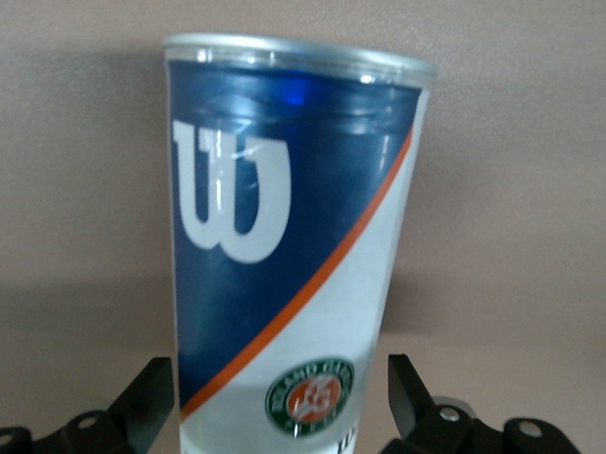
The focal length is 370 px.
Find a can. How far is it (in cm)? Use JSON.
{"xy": [294, 142], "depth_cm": 8.5}
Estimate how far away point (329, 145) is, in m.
0.09
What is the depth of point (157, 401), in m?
0.13
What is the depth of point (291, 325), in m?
0.10
